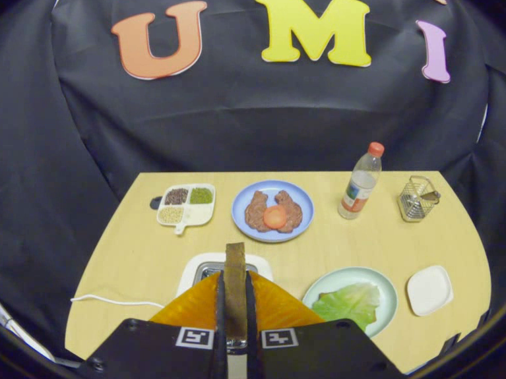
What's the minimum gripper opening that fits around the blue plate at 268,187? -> Close to 20.5 centimetres.
